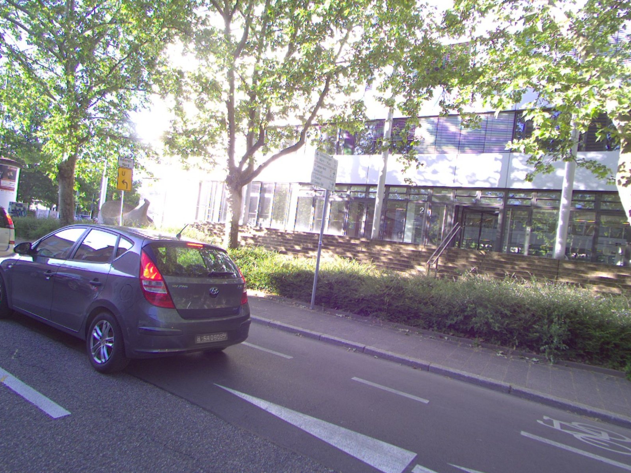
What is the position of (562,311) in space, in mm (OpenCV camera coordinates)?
(4316, 1260, 6783)

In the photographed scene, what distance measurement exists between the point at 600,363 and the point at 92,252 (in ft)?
26.4

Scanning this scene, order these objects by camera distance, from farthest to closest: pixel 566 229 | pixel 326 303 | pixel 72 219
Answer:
pixel 72 219 → pixel 566 229 → pixel 326 303

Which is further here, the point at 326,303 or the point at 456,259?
the point at 456,259

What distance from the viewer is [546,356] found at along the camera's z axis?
22.6ft

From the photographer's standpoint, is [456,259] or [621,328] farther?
[456,259]

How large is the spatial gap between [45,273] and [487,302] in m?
7.36

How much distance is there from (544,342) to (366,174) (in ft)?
56.1

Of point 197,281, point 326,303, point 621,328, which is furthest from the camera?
point 326,303

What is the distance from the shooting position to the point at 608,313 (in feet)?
22.8

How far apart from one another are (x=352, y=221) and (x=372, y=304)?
24.4 meters

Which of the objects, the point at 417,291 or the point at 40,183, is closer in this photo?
the point at 417,291

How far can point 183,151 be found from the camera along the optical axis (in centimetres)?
1240

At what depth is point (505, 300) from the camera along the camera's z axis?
7797 millimetres

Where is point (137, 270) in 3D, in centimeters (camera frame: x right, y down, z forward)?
(-181, 33, 395)

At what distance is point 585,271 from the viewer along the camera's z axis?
1339 centimetres

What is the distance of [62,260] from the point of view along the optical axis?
4652 mm

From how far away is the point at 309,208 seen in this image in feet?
87.7

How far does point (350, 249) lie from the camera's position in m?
17.7

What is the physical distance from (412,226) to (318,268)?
47.2 ft

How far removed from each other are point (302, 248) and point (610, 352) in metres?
13.0

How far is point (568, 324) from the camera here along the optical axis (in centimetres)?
687

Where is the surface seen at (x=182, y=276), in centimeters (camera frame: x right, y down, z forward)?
(-141, 41, 410)
